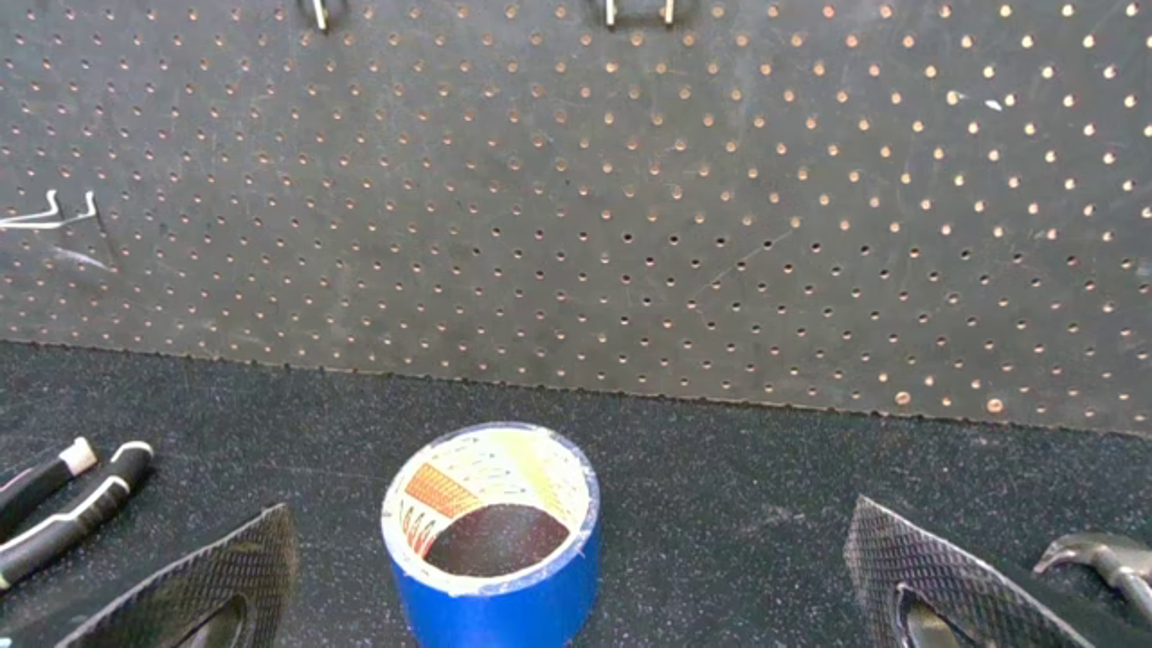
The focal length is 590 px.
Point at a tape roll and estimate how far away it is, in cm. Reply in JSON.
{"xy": [490, 515], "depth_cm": 29.5}
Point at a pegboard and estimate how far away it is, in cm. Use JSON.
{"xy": [794, 200], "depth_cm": 30.9}
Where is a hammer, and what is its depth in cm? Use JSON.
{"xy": [1118, 557], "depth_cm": 25.8}
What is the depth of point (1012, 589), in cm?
6.7
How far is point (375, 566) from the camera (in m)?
0.270
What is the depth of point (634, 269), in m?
0.340
